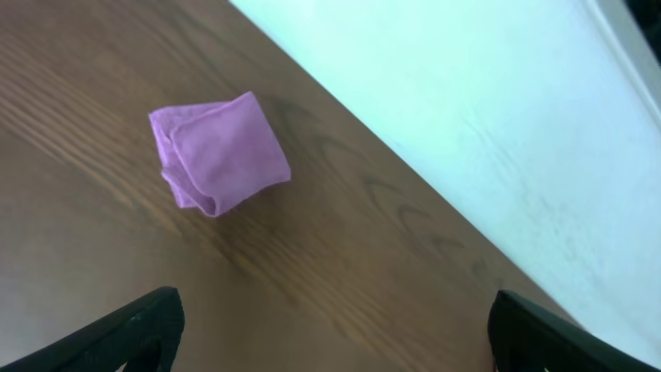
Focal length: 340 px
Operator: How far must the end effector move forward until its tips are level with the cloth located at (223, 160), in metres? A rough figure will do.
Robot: That'd be 0.32 metres.
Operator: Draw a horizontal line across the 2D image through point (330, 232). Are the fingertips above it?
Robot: No.
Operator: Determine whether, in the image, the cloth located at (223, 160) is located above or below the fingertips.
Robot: The cloth located at (223, 160) appears above the fingertips in the image.
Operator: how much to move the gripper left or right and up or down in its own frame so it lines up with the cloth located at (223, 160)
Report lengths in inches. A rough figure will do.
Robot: To center the cloth located at (223, 160) on the tool axis, the gripper moves 5 inches to the left and 3 inches down.
